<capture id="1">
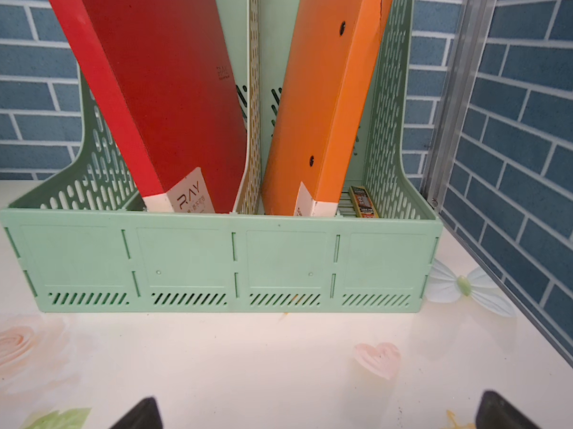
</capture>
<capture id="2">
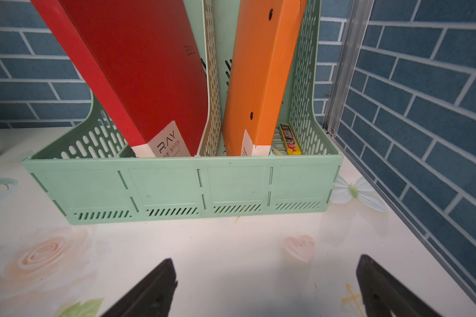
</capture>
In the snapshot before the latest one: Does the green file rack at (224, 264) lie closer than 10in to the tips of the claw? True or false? True
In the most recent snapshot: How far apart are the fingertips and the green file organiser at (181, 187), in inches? 5.8in
